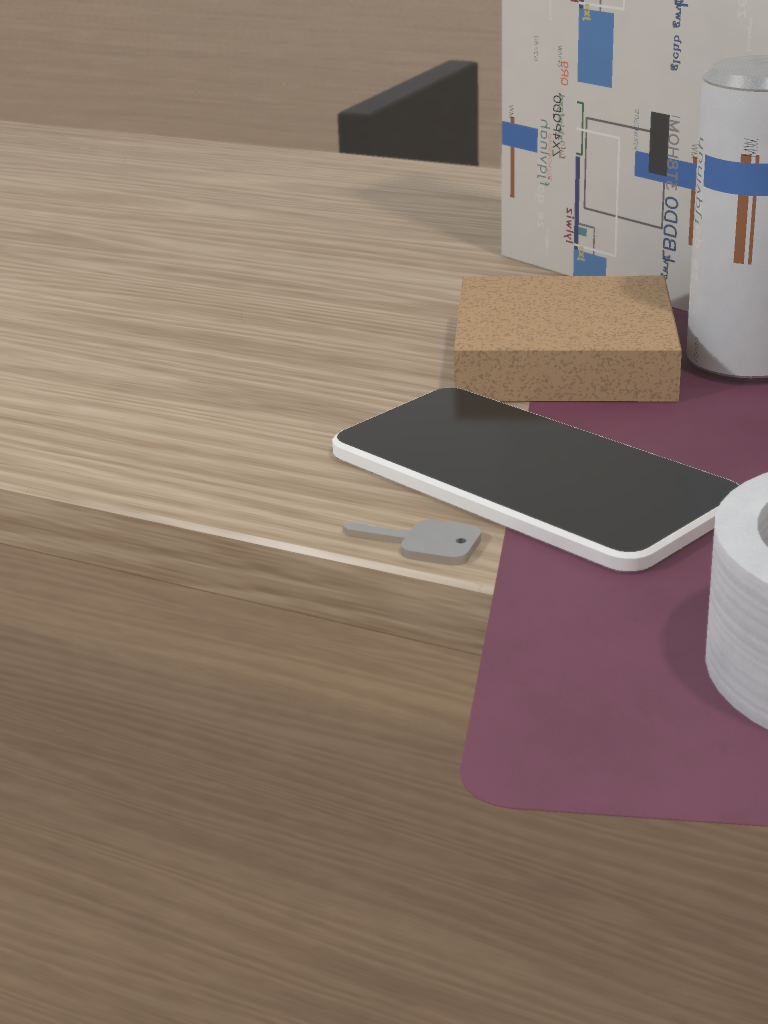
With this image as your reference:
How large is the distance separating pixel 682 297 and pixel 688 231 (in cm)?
3.4

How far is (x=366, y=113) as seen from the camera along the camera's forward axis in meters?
2.638

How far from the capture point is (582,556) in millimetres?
570

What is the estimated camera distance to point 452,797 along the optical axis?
1.467 metres

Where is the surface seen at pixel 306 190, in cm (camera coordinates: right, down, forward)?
(-4.9, -20.4, 101.2)

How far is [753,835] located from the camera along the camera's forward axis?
1.404 metres

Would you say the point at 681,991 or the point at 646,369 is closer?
the point at 646,369

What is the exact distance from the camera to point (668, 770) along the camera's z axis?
1.505 feet

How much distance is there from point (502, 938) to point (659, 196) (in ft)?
2.369

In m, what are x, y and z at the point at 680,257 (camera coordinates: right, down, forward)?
(0.145, -0.125, 0.783)

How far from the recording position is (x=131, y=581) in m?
1.848

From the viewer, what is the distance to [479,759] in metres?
0.467

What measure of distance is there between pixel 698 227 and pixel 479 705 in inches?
11.55

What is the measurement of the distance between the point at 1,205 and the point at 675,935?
2.541 ft

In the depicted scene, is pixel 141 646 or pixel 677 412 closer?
pixel 677 412

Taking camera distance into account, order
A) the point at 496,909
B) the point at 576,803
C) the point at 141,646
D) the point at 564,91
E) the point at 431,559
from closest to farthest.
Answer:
the point at 576,803
the point at 431,559
the point at 564,91
the point at 496,909
the point at 141,646

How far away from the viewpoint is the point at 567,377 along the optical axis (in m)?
0.692
